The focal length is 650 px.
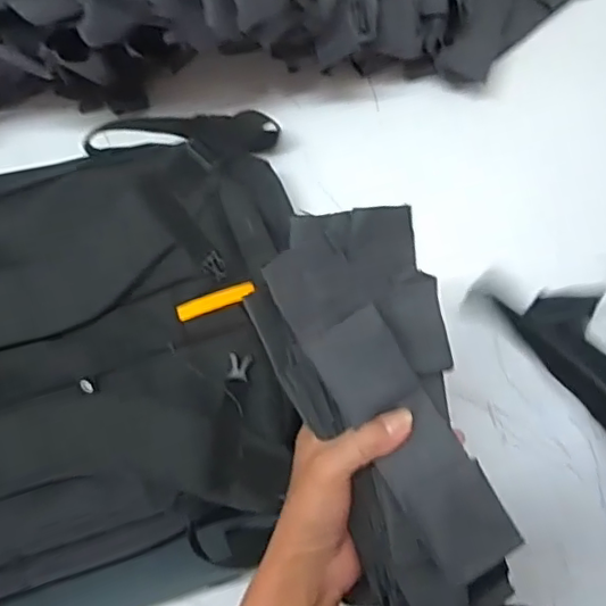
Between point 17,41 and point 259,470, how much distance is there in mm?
351

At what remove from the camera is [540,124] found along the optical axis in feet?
1.827

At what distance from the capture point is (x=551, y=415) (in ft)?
1.775

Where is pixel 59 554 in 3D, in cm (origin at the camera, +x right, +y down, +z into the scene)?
(-18.1, 18.8, 51.7)

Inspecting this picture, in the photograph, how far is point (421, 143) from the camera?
1.875 feet

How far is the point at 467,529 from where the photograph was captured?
0.338 meters

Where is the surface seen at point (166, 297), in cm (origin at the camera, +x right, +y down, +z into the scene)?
(-10.5, -0.5, 51.5)

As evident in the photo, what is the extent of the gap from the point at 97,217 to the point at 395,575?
0.339 m

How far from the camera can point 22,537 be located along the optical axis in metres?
0.513

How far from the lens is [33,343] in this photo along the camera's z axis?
533mm

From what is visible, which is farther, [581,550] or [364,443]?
[581,550]

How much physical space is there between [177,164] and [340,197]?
15.3 cm

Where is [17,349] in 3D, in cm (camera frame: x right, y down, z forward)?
(-22.5, 3.6, 53.7)

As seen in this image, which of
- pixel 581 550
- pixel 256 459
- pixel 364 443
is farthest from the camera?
pixel 581 550

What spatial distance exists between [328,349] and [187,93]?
0.352 metres

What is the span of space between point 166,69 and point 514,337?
0.395m

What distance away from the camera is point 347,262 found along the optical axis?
1.177ft

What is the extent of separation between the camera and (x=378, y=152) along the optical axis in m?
0.579

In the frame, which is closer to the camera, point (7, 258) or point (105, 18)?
point (105, 18)

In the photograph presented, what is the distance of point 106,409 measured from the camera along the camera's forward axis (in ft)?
1.695

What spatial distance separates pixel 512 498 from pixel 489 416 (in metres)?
0.068

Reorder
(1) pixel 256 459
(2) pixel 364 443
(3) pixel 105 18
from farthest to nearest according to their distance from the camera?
(1) pixel 256 459 > (3) pixel 105 18 > (2) pixel 364 443
